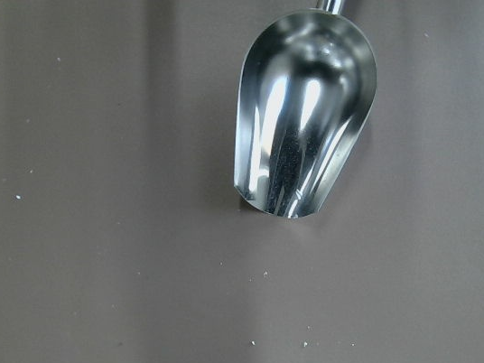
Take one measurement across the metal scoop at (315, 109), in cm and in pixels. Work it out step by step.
Actual size ≈ 9.3 cm
Endpoints: (238, 100), (366, 115)
Apparent size = √((366 − 238)² + (115 − 100)²) = 129 px
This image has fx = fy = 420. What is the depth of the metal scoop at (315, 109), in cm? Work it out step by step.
Distance from the camera = focal length × actual size / apparent size = 420 × 9.3 / 129 = 30.3 cm
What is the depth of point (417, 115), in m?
0.33
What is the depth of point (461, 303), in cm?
32.0
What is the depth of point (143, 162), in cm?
33.9
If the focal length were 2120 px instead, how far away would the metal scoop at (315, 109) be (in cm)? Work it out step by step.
Distance from the camera = focal length × actual size / apparent size = 2120 × 9.3 / 129 = 152.8 cm
